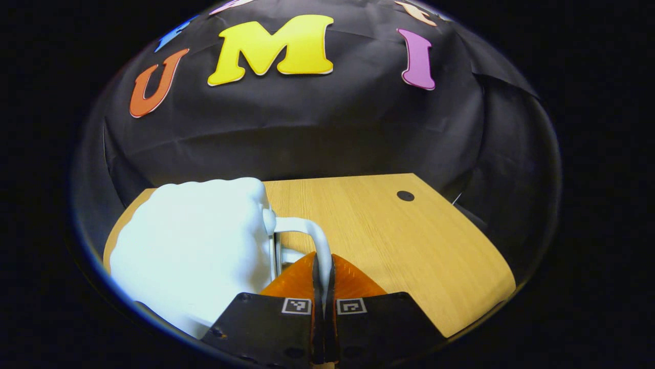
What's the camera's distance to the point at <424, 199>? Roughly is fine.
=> Roughly 41cm.
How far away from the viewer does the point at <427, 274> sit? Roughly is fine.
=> 21cm from the camera.
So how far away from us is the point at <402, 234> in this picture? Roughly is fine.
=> Roughly 30cm.
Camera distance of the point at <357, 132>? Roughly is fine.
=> That's 43cm.
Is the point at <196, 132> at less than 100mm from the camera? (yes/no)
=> no
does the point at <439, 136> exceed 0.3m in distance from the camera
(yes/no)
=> yes
